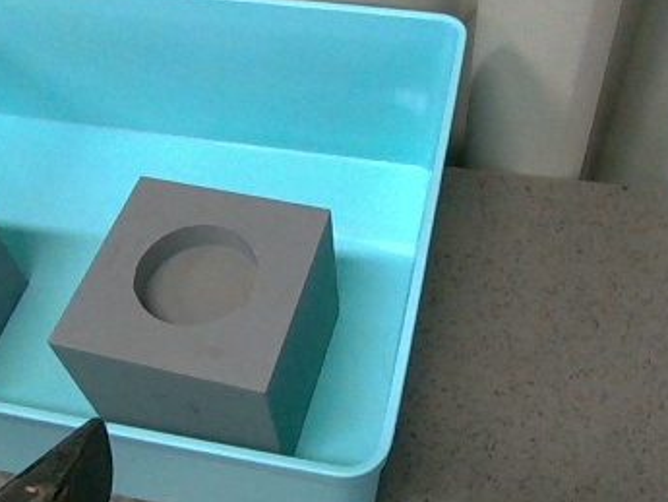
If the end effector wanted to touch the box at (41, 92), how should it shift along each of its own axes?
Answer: left by 19.8cm / down by 7.3cm / forward by 38.4cm
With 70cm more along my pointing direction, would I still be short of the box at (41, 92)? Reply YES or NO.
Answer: NO
